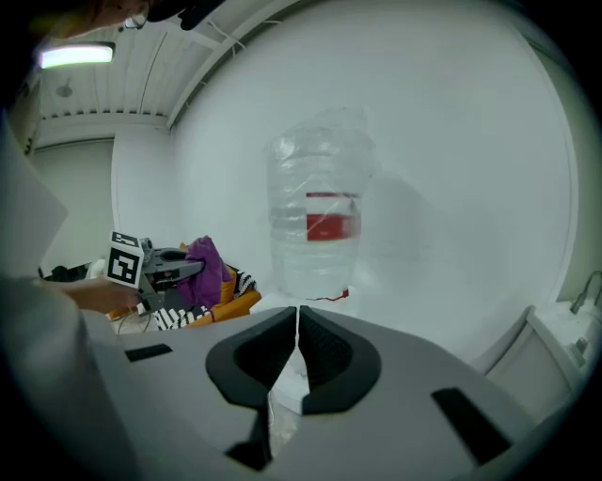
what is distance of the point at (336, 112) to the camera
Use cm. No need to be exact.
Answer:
27 centimeters
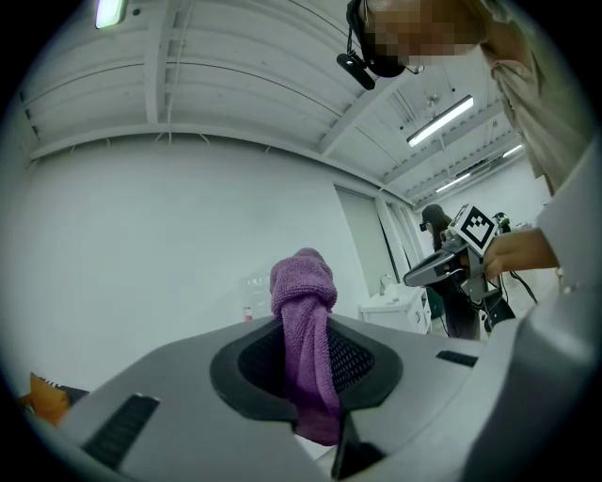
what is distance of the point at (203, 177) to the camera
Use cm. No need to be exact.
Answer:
106 centimeters
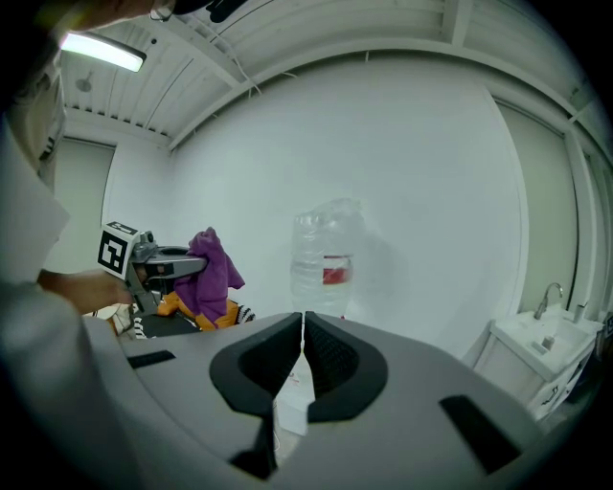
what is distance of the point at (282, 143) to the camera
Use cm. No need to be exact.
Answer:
98 centimeters
